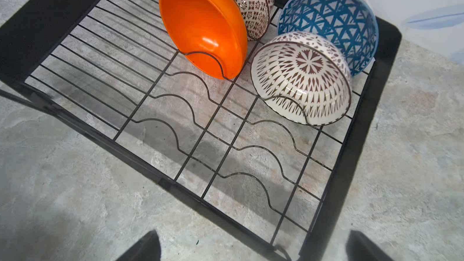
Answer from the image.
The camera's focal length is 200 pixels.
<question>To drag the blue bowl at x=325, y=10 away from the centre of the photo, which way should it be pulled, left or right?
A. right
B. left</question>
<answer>A</answer>
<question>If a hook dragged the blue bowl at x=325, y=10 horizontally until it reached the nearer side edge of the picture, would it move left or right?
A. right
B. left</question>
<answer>A</answer>
